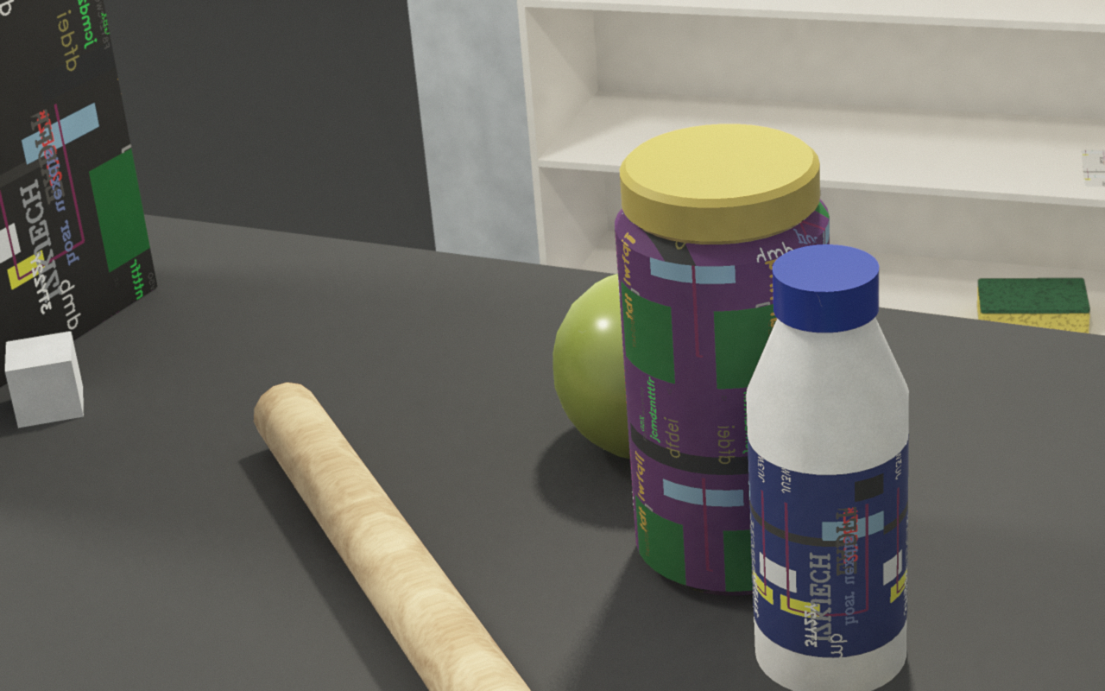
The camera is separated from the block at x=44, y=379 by 79.1 centimeters.
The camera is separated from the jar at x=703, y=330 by 61.0 centimeters.
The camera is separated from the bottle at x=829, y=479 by 57.6 centimeters.
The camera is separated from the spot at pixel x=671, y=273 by 60.5 centimeters.
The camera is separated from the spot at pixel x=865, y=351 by 56.8 centimeters.
